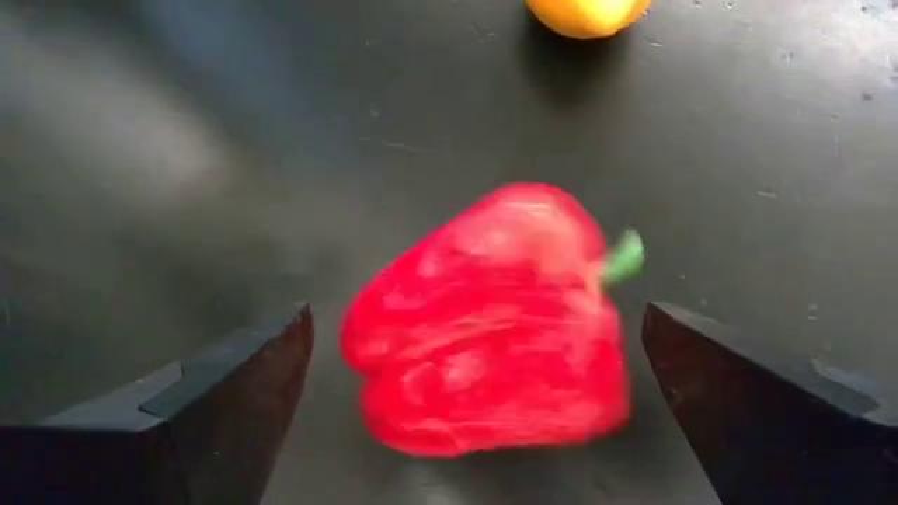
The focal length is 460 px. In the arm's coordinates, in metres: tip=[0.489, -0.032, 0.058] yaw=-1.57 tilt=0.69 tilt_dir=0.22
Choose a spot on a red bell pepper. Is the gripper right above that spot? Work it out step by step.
Red bell pepper: pixel (491, 330)
Going straight down, the gripper lands at: (493, 329)
Error right in the picture ≈ 0.000 m
Error up in the picture ≈ 0.000 m
Picture right, in the arm's axes = (cos(yaw), sin(yaw)) = (cos(-1.57), sin(-1.57)) = (0.001, -1.000)
Picture up, in the arm's axes = (-sin(yaw), cos(yaw)) = (1.000, 0.001)
Move = error right × picture right + error up × picture up = 0.000 × (0.001, -1.000) + 0.000 × (1.000, 0.001) = (0.000, 0.000) m
Target = tip + move = (0.489, -0.032) + (0.000, 0.000) = (0.489, -0.032) m
Distance to move = √(0.000² + 0.000²) = 0.000 m
Lined up (within 0.02 m)? 0.000 < 0.02, so yes
